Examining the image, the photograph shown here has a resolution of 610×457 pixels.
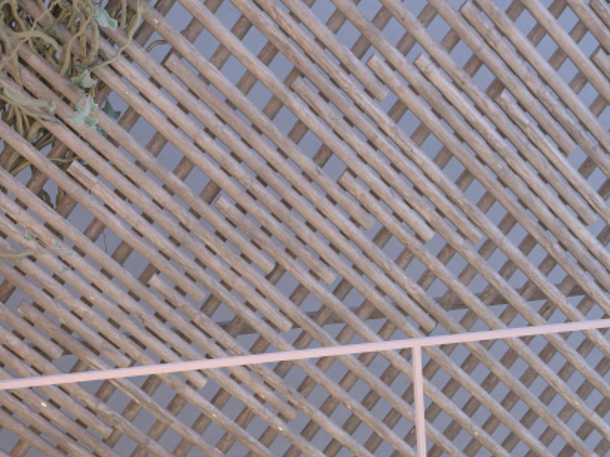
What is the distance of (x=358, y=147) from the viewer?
3.14 meters

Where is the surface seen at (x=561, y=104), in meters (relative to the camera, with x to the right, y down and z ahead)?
(0.63, -0.28, 3.27)

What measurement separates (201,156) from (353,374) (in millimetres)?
642

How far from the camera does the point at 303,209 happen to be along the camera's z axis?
3.11 metres

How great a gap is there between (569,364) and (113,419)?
1.24 meters

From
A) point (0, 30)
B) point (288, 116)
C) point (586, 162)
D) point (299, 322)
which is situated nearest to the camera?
point (0, 30)

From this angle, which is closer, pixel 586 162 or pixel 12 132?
pixel 12 132

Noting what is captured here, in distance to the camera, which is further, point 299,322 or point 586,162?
point 586,162

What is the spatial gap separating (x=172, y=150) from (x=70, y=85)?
4.64ft

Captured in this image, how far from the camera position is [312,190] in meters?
3.11

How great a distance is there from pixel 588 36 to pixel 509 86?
1438 mm

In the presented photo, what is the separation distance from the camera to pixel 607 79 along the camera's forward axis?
3308 millimetres

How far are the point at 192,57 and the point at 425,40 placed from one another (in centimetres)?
55

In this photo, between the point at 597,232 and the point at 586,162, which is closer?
the point at 586,162

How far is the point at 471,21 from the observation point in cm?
320

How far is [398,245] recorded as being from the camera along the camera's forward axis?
4.50 metres

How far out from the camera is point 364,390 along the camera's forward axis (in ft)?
14.8

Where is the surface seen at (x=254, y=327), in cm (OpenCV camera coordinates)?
(-12, 23, 309)

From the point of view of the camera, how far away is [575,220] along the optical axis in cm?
328

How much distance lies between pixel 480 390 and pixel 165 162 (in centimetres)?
157

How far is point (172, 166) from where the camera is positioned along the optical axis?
14.4 ft

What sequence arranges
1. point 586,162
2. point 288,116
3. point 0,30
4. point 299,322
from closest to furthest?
point 0,30, point 299,322, point 586,162, point 288,116

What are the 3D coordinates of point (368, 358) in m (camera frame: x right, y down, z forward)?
(0.16, 0.32, 3.22)
